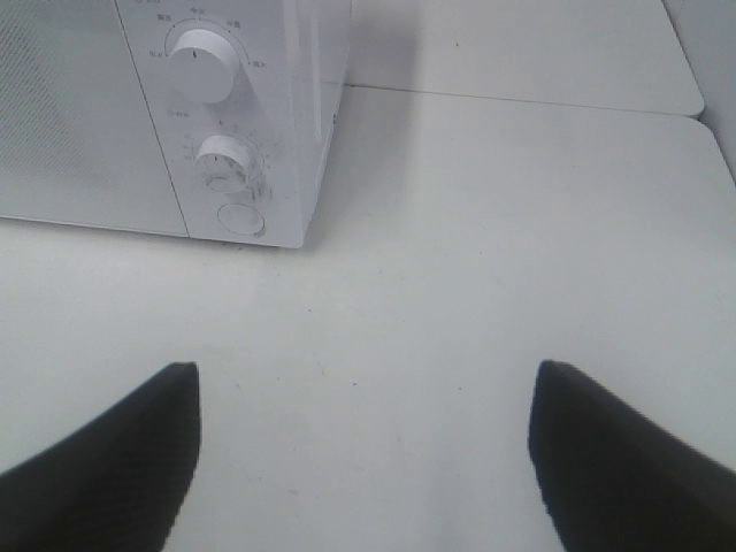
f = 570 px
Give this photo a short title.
Appliance on a White Table
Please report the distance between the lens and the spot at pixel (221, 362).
Approximately 41 cm.
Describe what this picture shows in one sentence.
A pale appliance with two round knobs and a dotted front panel stands at the upper left of a mostly bare white surface, with two dark gripper fingers at the bottom of the view.
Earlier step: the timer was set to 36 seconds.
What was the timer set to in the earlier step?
36 seconds
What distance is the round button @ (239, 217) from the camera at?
About 44 cm.
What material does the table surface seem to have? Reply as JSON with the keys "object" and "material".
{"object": "table surface", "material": "smooth painted or laminated board"}
